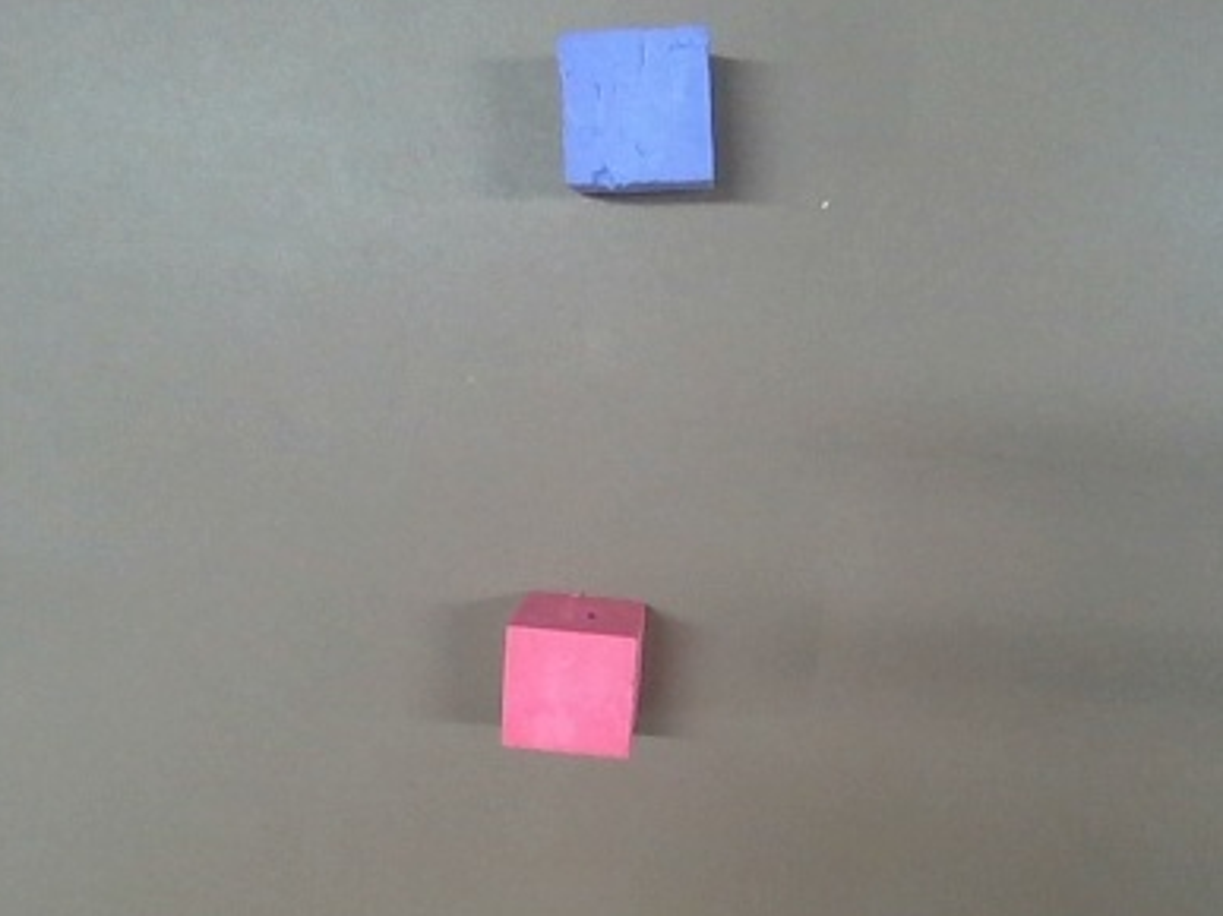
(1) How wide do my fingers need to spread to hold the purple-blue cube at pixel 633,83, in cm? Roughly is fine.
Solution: Probably around 6 cm.
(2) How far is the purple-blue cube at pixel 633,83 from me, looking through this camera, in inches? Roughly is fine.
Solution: It's about 19 in away.
